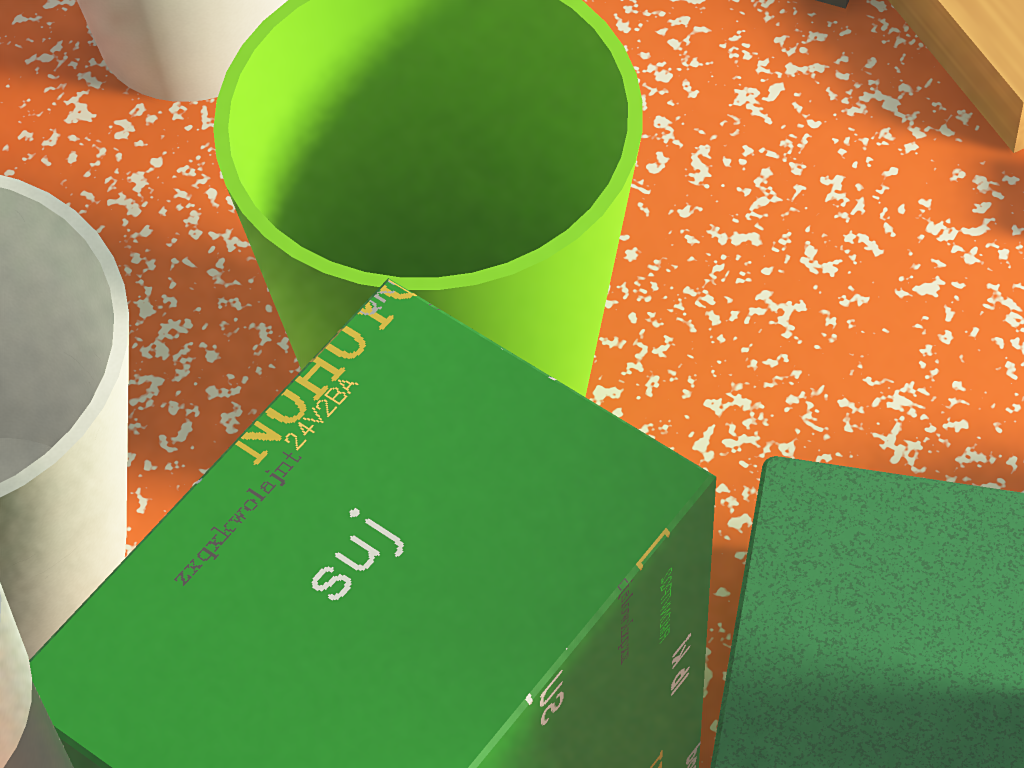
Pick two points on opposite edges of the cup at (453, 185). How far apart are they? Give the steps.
Physical size ~ 8.2 cm
Edge pixels: (218, 163), (626, 202)
Apparent size = sqrt((626 - 218)**2 + (202 - 163)**2) = 410 px
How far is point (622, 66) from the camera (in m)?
0.557
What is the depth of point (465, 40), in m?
0.589
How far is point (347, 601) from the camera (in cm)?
42.9
